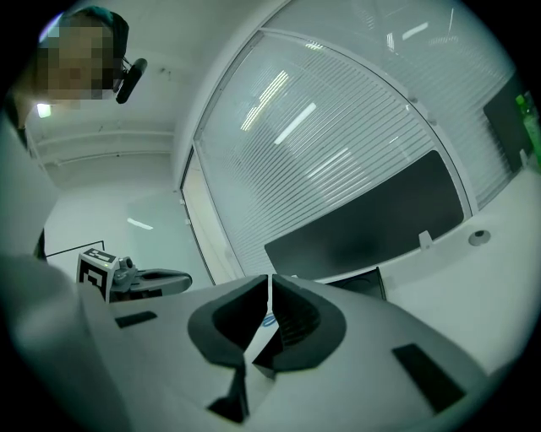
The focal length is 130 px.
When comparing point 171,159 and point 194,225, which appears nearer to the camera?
point 194,225

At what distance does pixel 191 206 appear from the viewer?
173.5 cm

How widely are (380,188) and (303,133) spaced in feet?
1.204

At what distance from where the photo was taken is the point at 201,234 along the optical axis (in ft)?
5.559

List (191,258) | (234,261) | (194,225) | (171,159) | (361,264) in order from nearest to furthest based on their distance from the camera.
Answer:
(361,264) < (234,261) < (191,258) < (194,225) < (171,159)

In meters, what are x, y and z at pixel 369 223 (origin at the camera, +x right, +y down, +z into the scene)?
(0.319, 0.030, 0.345)

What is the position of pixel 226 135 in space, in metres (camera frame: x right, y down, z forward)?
(-0.309, -0.566, 0.808)

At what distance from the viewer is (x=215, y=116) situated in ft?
2.918

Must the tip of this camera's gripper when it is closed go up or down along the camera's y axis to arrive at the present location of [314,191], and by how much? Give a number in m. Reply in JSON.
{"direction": "up", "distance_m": 0.144}

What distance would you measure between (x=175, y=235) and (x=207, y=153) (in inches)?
48.00

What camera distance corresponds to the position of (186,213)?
5.549 ft

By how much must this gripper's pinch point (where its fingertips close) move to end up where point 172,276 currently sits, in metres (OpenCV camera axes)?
(-0.162, 0.055, 0.068)

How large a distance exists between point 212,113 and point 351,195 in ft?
4.207

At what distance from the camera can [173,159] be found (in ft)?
5.810

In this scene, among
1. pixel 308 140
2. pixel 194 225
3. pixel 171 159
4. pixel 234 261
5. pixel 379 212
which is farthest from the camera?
pixel 171 159

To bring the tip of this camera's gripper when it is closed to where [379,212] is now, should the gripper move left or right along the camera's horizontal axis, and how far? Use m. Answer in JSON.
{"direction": "right", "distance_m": 0.344}

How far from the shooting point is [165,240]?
4.620ft

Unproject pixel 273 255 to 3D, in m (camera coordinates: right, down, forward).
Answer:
(0.018, 0.214, 0.635)

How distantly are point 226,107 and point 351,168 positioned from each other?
975 millimetres

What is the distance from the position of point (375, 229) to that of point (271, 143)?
0.573 meters

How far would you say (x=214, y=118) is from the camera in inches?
35.70

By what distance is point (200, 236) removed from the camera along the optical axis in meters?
1.674

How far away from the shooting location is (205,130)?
1.024 metres

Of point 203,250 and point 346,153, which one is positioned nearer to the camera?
point 346,153

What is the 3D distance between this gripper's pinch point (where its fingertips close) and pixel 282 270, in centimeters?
56.0

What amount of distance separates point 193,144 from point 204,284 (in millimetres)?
1717

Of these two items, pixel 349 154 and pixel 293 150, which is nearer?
pixel 349 154
